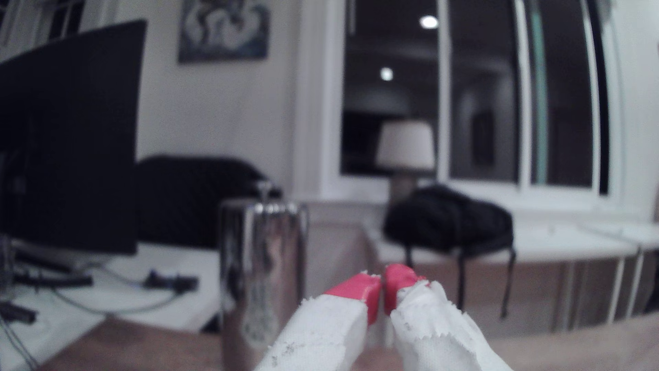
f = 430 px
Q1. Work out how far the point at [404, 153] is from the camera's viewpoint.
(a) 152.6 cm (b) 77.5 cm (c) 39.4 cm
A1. (c)

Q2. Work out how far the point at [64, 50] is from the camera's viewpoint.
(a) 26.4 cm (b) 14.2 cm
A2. (a)

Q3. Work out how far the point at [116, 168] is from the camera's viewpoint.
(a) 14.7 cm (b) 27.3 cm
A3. (b)

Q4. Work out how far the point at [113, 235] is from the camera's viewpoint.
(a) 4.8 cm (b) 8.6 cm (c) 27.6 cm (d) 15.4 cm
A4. (c)

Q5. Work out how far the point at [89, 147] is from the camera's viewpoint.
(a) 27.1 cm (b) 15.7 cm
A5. (a)

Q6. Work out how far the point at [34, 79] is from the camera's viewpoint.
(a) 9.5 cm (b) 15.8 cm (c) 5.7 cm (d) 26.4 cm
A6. (d)

